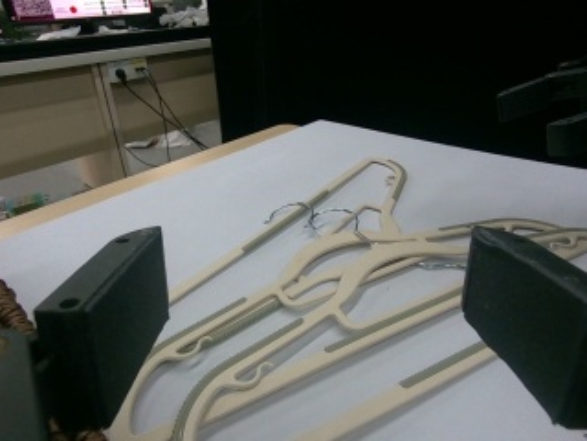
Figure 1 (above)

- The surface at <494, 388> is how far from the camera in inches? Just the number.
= 9.7
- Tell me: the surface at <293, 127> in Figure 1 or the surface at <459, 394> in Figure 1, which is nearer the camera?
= surface at <459, 394> in Figure 1
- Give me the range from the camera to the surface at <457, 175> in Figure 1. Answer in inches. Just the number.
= 20.3
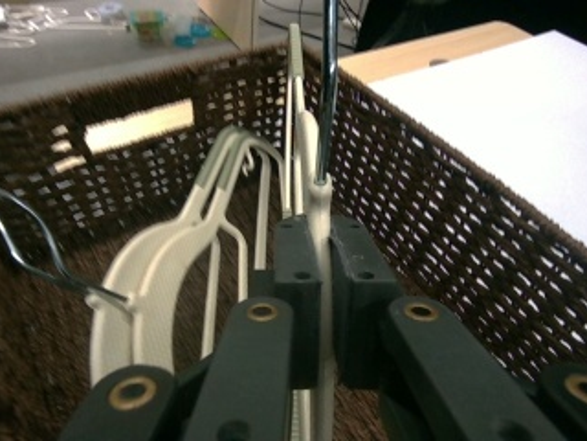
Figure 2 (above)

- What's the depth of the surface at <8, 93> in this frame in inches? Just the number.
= 57.9
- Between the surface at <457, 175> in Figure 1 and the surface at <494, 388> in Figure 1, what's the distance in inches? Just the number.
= 12.8
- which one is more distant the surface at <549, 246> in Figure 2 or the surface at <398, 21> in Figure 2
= surface at <398, 21> in Figure 2
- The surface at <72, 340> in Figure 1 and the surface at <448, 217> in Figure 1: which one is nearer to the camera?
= surface at <72, 340> in Figure 1
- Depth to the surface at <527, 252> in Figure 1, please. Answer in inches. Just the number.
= 3.2
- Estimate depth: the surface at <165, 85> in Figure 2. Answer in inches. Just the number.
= 10.7
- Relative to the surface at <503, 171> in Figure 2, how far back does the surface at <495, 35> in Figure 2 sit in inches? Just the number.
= 10.5
